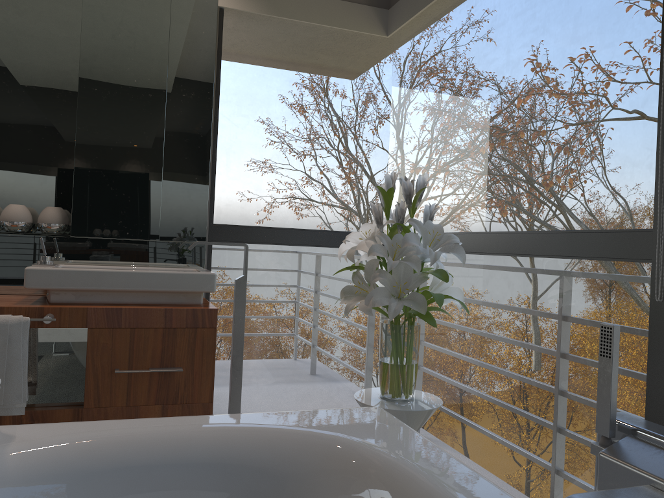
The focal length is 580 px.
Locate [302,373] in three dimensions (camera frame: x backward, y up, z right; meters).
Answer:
(-8.57, -1.95, -0.44)

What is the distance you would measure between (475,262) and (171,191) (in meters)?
2.48

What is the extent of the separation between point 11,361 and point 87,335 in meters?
0.28

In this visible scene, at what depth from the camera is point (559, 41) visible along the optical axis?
156 inches

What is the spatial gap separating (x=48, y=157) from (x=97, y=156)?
1.10 feet

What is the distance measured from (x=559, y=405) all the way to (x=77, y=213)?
4290 millimetres

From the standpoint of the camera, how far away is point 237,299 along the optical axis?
2.66m

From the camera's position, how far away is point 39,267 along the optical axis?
228 centimetres

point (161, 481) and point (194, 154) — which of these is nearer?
point (161, 481)

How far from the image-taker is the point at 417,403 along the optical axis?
6.37ft

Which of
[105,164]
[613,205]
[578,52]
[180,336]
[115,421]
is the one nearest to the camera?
[115,421]

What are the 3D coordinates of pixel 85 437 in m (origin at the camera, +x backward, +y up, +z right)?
(-1.39, -0.47, -0.60)

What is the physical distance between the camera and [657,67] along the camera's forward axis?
333cm

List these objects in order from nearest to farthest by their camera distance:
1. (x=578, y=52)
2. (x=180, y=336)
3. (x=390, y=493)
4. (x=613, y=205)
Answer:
(x=390, y=493)
(x=180, y=336)
(x=613, y=205)
(x=578, y=52)

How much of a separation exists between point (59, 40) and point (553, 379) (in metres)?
52.0

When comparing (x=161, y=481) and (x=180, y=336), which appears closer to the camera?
(x=161, y=481)

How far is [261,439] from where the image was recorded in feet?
4.87

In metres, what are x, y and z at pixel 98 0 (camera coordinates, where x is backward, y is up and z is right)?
(-2.69, 1.13, -1.09)

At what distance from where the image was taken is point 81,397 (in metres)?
2.32

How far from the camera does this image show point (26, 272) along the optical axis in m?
2.26

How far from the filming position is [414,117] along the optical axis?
5.38 meters

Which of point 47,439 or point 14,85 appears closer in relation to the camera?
point 47,439

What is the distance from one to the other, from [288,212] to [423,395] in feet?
12.2
